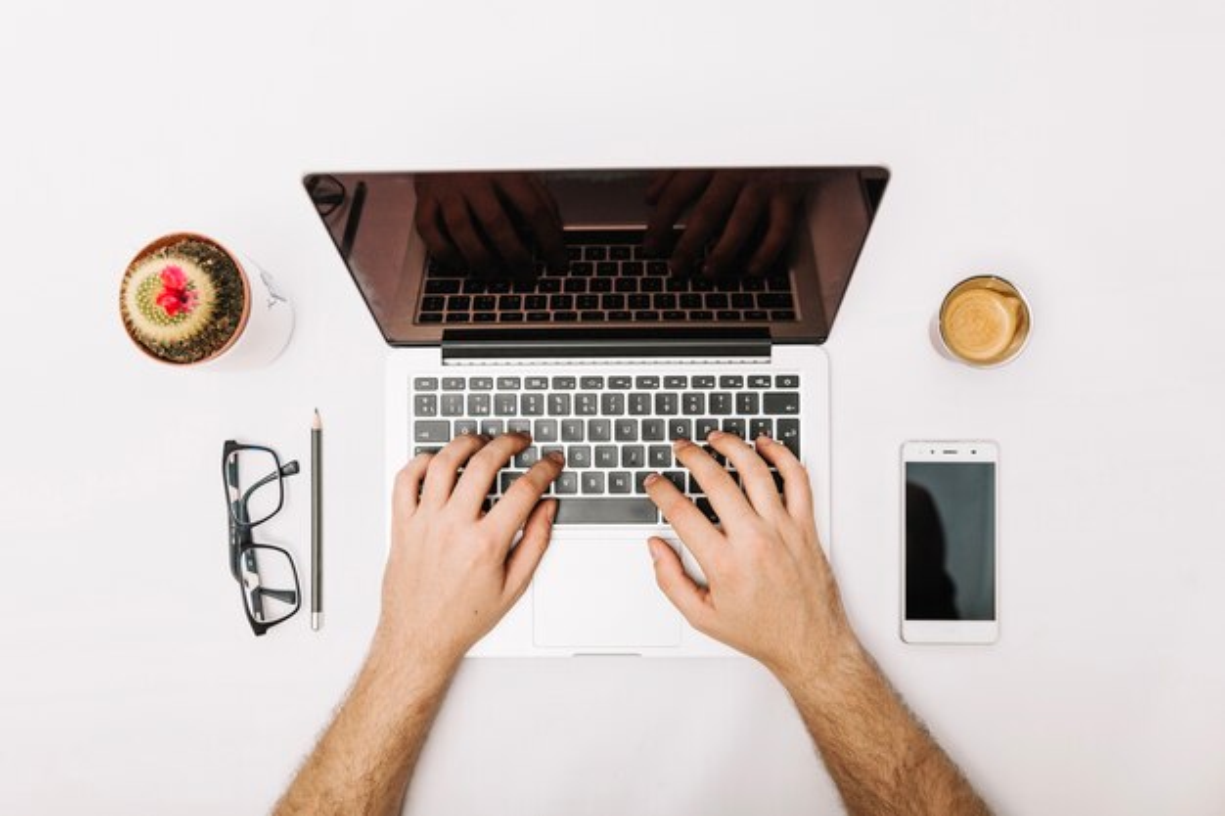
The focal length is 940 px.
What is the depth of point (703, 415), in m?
0.673
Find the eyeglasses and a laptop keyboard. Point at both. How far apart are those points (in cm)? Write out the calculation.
Eyeglasses: pixel (245, 550), depth: about 68.2 cm
Laptop keyboard: pixel (607, 429), depth: about 67.3 cm
Difference across the image: about 27.7 cm
Depth difference = 68.2 - 67.3 = 0.9 cm
Straight-line distance = sqrt(difference across the image^2 + depth difference^2) = sqrt(27.7^2 + 0.9^2) = 27.7 cm
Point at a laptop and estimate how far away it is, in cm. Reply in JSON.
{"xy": [605, 347], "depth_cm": 66.6}
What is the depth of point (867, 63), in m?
0.680
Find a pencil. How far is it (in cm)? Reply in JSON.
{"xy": [316, 523], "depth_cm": 68.2}
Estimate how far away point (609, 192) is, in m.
0.557
